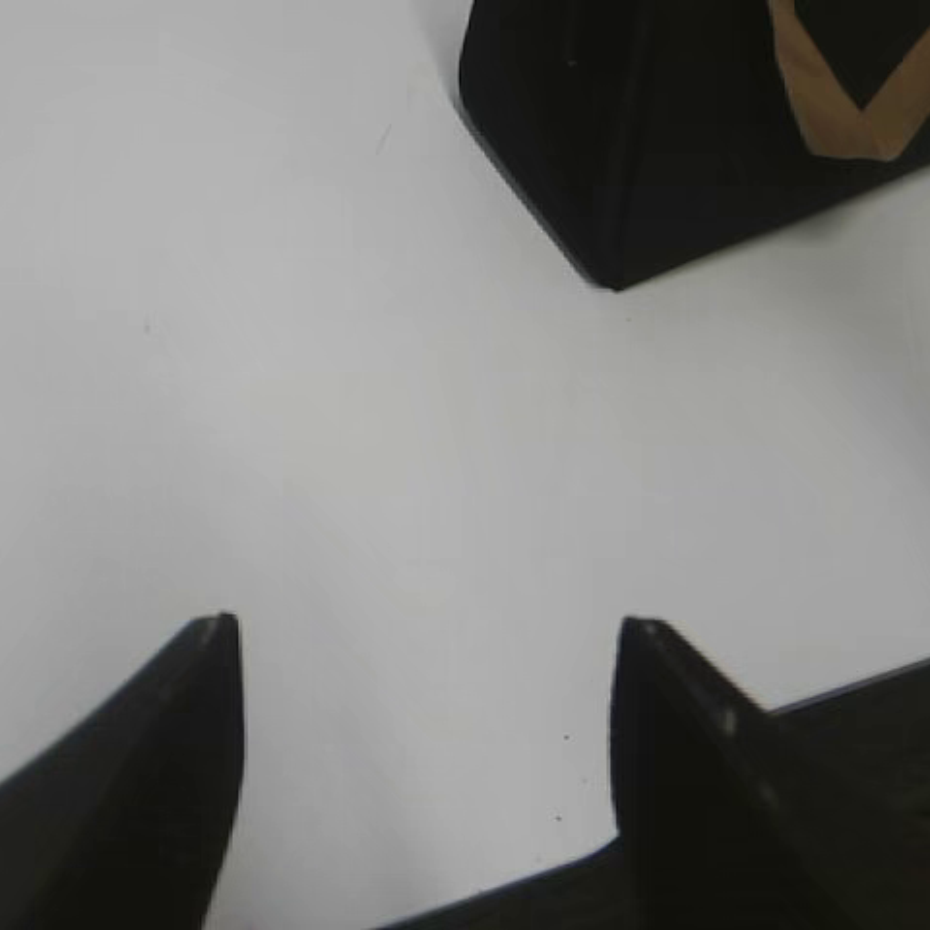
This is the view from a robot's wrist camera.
Input: Sighting down the gripper, is the bag at pixel (667,130) within 2 in of that line?
Output: no
Input: Measured only along the gripper's pointing direction, how far away from the fingertips is the bag at pixel (667,130)? (Unit: inches) A rough figure will do.
Output: 11
